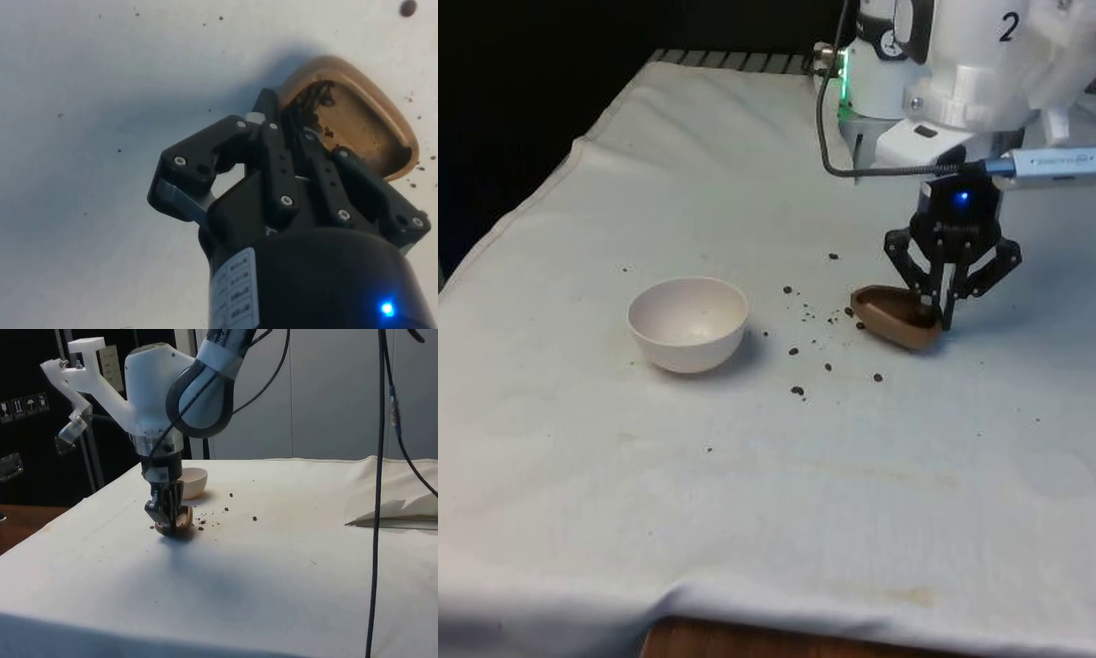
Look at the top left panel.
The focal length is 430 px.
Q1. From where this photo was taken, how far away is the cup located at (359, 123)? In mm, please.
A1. 254 mm

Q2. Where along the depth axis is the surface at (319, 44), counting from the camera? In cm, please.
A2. 26 cm

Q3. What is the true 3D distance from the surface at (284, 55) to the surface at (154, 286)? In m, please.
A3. 0.24 m

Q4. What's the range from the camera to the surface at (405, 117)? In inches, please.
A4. 12 in

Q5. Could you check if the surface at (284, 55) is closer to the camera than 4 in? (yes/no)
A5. no

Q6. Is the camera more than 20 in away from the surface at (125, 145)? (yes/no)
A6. no

